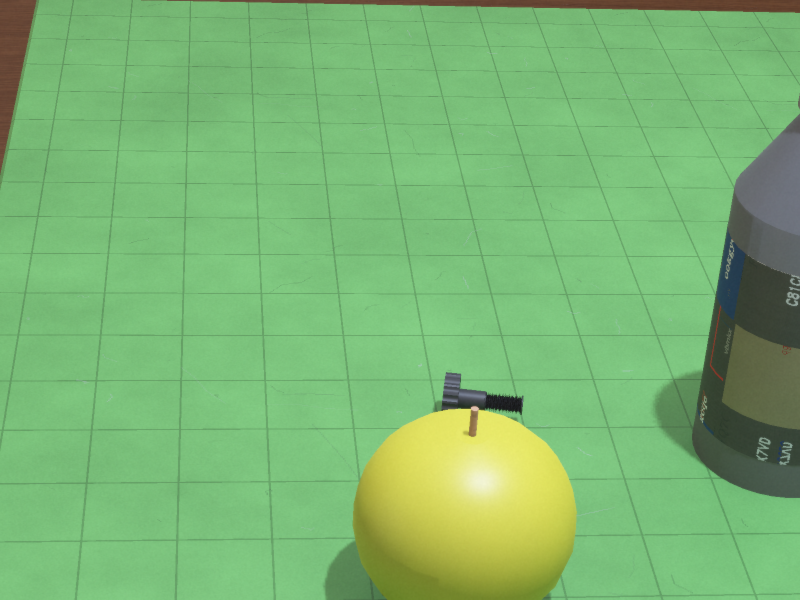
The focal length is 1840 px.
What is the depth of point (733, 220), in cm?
65.7
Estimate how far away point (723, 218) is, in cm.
87.0
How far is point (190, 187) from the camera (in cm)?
86.6
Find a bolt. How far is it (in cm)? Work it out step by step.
Location: (475, 397)
Edges: (443, 391), (522, 399)
Size in the image = √((522 - 443)² + (399 - 391)²) = 79 px
Real size ≈ 3.1 cm
Depth = focal length · real size / size in the image = 1840 · 3.1 / 79 = 72.2 cm
